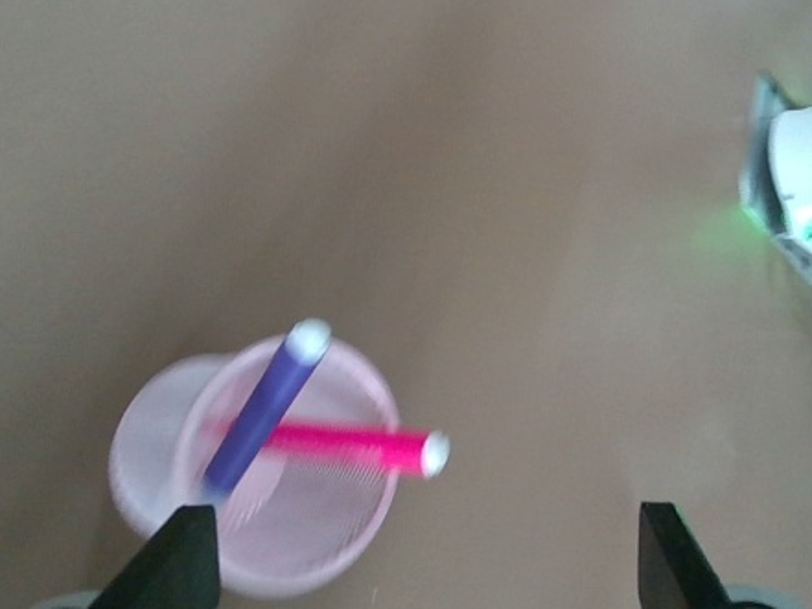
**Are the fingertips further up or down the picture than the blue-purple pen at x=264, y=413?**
down

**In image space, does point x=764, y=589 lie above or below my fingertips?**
below

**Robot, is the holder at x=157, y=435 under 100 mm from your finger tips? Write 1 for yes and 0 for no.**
0

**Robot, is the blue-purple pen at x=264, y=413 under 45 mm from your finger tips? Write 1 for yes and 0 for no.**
0

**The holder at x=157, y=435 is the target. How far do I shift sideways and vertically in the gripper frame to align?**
127 mm to the left; 30 mm down

